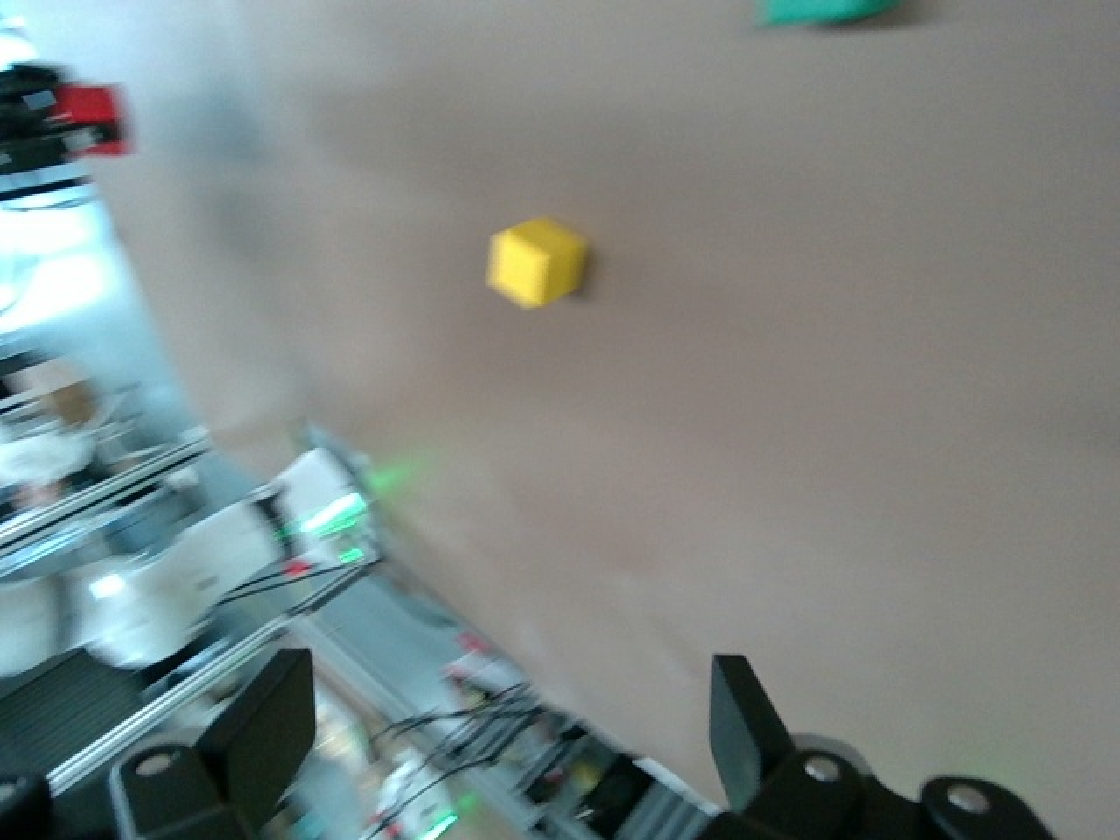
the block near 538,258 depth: 51 centimeters
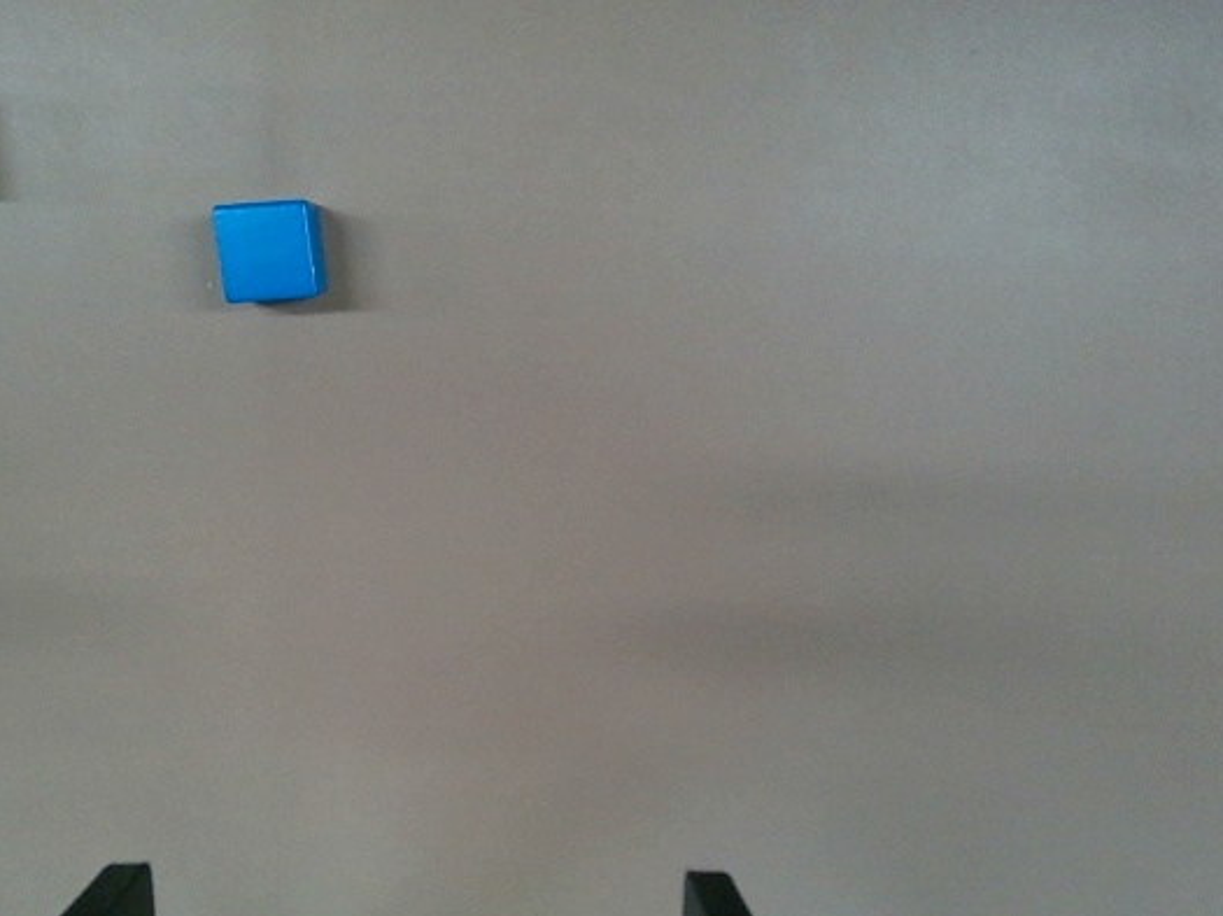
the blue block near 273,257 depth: 48 centimeters
